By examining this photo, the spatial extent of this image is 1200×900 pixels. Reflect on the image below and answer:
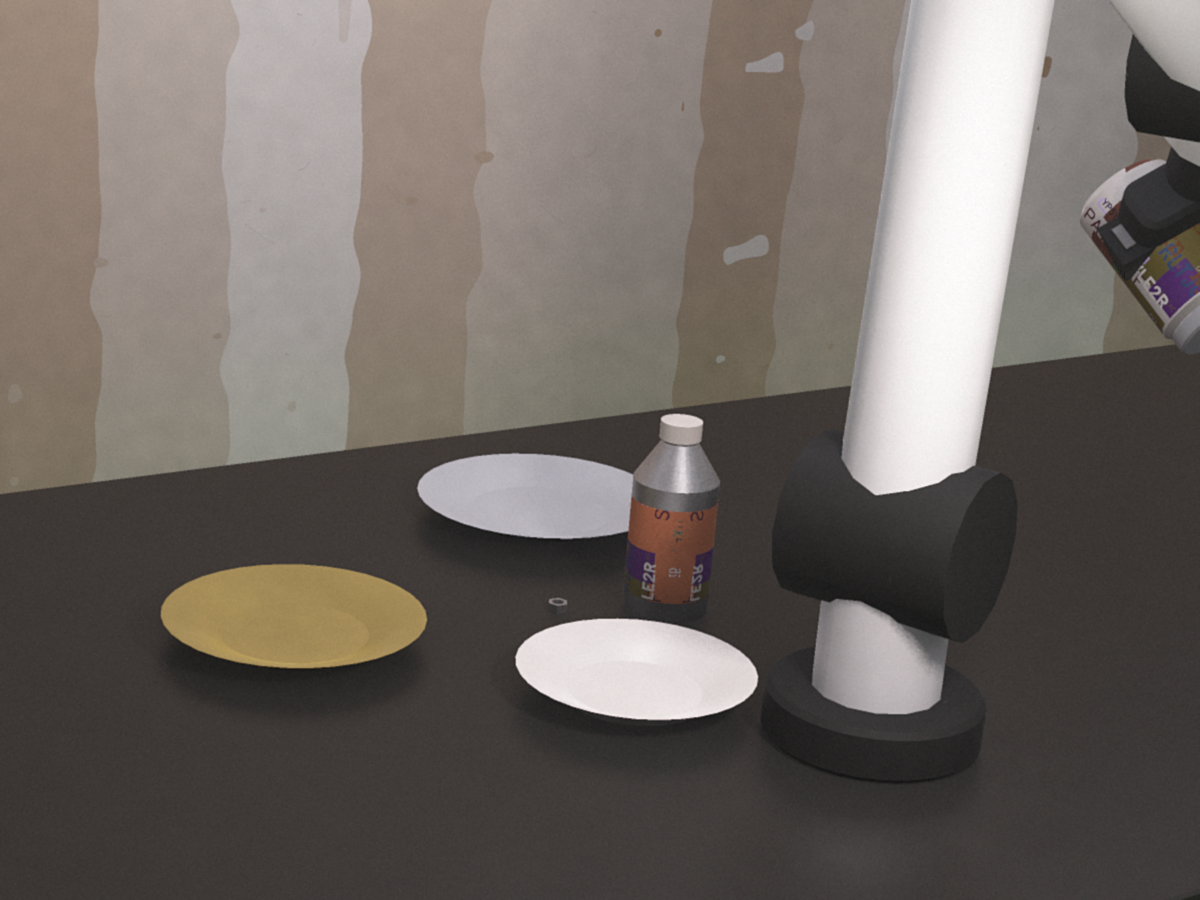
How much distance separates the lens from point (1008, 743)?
1.465 meters

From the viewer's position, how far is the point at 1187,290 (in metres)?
1.727

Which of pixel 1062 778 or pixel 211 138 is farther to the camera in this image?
pixel 211 138

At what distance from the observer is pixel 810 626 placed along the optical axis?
5.340 ft

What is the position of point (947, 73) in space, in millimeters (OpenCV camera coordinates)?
(202, -219, 1309)

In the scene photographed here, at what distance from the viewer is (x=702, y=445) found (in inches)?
79.01

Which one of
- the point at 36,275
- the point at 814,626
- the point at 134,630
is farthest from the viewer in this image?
the point at 36,275

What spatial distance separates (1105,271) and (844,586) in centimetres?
129.1

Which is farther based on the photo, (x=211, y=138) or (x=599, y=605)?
(x=211, y=138)

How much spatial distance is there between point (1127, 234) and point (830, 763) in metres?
0.520

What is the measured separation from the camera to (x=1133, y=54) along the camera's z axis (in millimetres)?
1495

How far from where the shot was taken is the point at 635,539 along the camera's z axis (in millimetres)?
1608

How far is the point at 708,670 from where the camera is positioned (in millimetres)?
1515

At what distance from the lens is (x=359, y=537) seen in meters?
1.726

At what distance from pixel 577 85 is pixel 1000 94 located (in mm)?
835

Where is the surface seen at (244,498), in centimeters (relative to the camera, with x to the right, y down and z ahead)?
(-28.3, 3.9, 178.8)

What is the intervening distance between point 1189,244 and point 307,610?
2.399 feet
